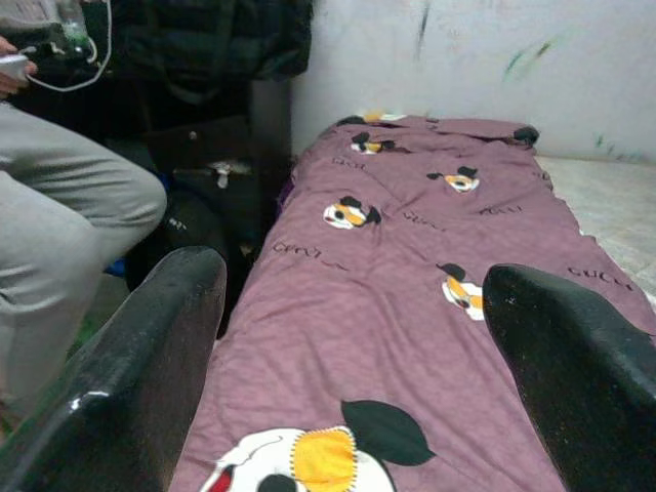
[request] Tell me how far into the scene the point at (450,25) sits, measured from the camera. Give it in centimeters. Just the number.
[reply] 117.4
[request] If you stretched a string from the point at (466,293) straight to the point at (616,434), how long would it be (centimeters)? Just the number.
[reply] 61.7
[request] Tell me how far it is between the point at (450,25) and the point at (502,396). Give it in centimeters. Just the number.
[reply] 106.5
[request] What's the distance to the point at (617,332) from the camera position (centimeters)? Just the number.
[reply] 6.6
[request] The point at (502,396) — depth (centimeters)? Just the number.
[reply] 48.1
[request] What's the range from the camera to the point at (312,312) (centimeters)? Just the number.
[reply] 60.5
